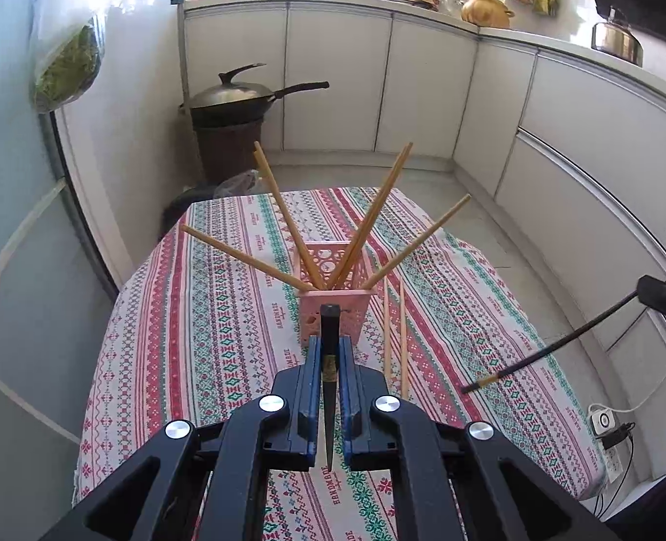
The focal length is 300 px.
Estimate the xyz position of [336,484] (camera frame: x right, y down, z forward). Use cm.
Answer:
(0.3, 19.9, 22.9)

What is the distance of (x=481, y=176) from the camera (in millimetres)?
1118

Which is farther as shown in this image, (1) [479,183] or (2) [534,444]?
(1) [479,183]

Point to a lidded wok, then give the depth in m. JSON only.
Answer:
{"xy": [239, 100], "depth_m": 0.764}

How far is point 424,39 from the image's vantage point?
910mm

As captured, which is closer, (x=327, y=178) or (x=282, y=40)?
(x=282, y=40)

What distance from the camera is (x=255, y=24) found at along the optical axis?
2.650ft

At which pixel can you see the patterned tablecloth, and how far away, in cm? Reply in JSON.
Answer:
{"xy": [215, 324], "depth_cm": 35.2}

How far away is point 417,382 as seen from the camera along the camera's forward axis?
0.32 meters

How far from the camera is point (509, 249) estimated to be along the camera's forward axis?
3.206ft

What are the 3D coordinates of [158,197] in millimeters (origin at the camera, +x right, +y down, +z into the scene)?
(-548, -231, 811)

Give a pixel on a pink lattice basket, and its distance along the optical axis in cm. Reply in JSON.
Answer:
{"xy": [354, 308], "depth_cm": 29.6}

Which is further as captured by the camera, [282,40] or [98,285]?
[282,40]

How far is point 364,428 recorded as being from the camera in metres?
0.07

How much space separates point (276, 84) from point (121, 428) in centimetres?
117.8

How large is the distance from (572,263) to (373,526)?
2.868ft

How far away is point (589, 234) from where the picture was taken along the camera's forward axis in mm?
609

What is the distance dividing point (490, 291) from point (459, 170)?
3.498 ft

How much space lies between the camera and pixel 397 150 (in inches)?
50.35

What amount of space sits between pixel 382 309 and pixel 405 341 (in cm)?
6.0
